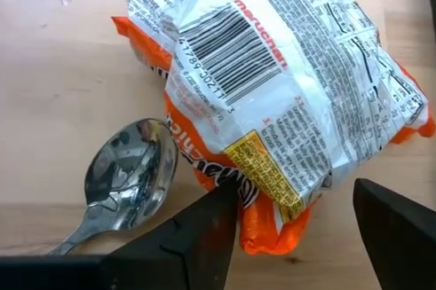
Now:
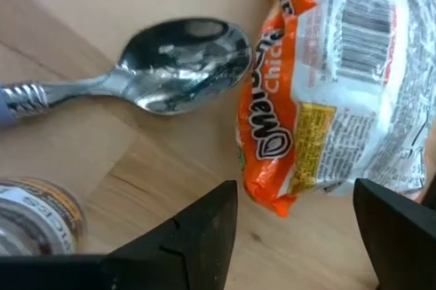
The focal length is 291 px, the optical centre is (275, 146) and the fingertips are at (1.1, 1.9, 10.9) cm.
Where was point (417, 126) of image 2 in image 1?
[358, 64]
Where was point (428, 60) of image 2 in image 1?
[316, 4]
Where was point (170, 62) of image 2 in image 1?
[111, 189]
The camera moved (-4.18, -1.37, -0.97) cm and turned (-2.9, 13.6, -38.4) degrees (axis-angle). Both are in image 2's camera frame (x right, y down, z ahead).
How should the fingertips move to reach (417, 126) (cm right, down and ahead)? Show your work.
Same point in image 1: (358, 64)
Lens distortion: small
With the camera's turn undone = (358, 64) rotated by (2.9, -13.6, 38.4) degrees = (328, 99)
Parallax in x = 328 - 417 = -89 px
Pixels from centre = 328 - 275 = 53 px
Depth = (focal length * move right - pixels from centre * move ahead) / parallax = (291 * (-4.18) - 53 * (-0.97)) / (-89) = (-1216.38 - (-51.41)) / (-89) = -1164.97 / (-89) = 13.1 cm
Right of the camera = (x - centre x) * depth / focal length = (417 - 275) * 13.1 / 291 = 6.4 cm
Down from the camera = (y - centre y) * depth / focal length = (126 - 146) * 13.1 / 291 = -0.9 cm
From the fingertips = (right, down, depth) - fingertips = (6.4, -0.9, 13.1) - (1.1, 1.9, 10.9) = (5.3, -2.8, 2.2) cm
Between the fingers? no
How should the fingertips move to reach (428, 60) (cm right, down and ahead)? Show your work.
Same point in image 1: (316, 4)
Lens distortion: small
With the camera's turn undone = (316, 4) rotated by (2.9, -13.6, 38.4) degrees = (334, 26)
Parallax in x = 334 - 428 = -94 px
Pixels from centre = 334 - 275 = 59 px
Depth = (focal length * move right - pixels from centre * move ahead) / parallax = (291 * (-4.18) - 59 * (-0.97)) / (-94) = (-1216.38 - (-57.23)) / (-94) = -1159.15 / (-94) = 12.3 cm
Right of the camera = (x - centre x) * depth / focal length = (428 - 275) * 12.3 / 291 = 6.5 cm
Down from the camera = (y - centre y) * depth / focal length = (60 - 146) * 12.3 / 291 = -3.6 cm
From the fingertips = (right, down, depth) - fingertips = (6.5, -3.6, 12.3) - (1.1, 1.9, 10.9) = (5.4, -5.5, 1.4) cm
Between the fingers? no
